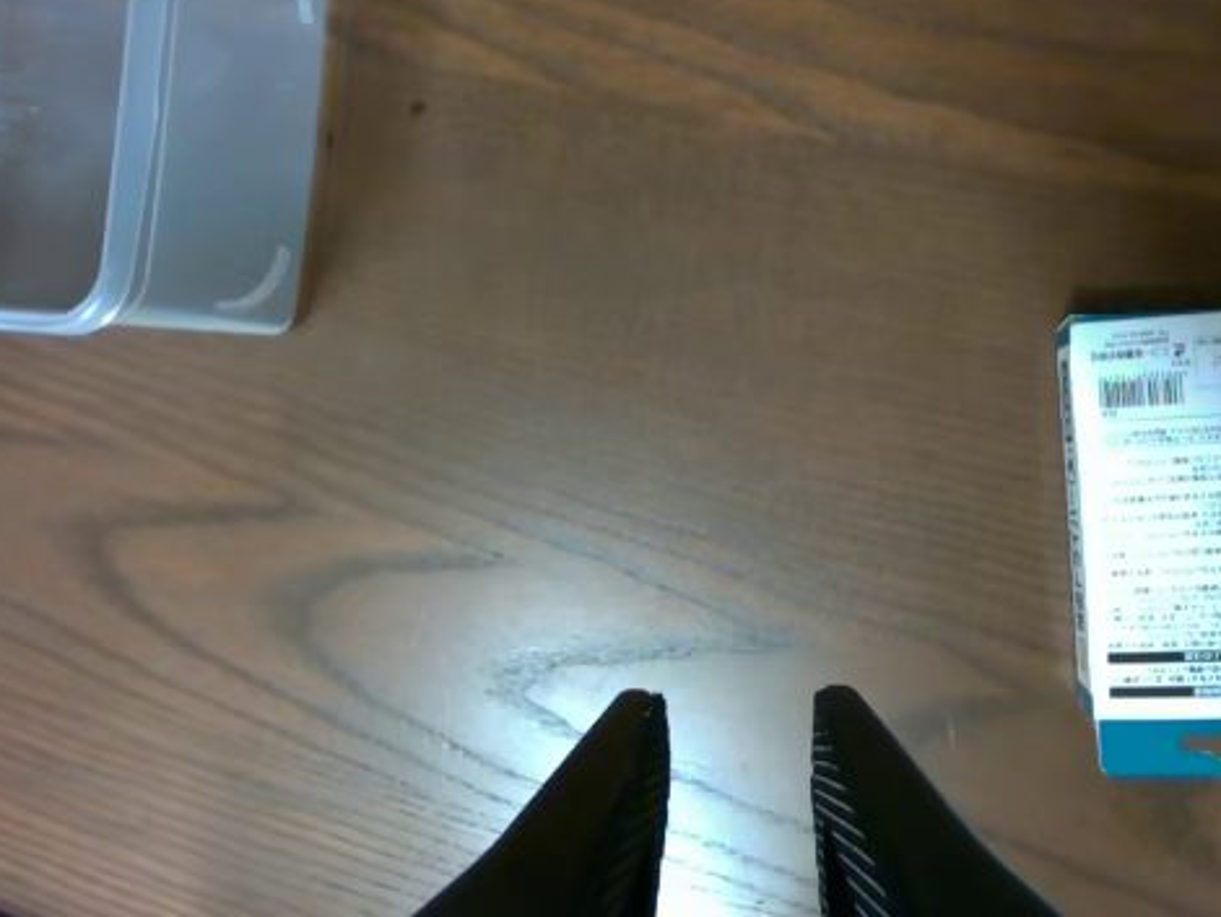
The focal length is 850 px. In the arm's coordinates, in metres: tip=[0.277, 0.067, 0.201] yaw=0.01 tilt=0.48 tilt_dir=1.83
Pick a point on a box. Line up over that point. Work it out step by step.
Box: at (1209, 648)
Spot straight below the gripper: (801, 562)
Error right in the image ≈ 0.131 m
Error up in the image ≈ -0.022 m
Image right, in the arm's axes = (cos(yaw), sin(yaw)) = (cos(0.01), sin(0.01)) = (1.000, 0.010)
Image up, in the arm's axes = (-sin(yaw), cos(yaw)) = (-0.010, 1.000)
Move = error right * image right + error up * image up = 0.131 * (1.000, 0.010) + (-0.022) * (-0.010, 1.000) = (0.131, -0.021) m
Target = tip + move = (0.277, 0.067) + (0.131, -0.021) = (0.408, 0.046) m
Distance to move = sqrt(0.131^2 + (-0.021)^2) = 0.133 m
Already lined up (within 0.02 m)? 0.133 >= 0.02, so no
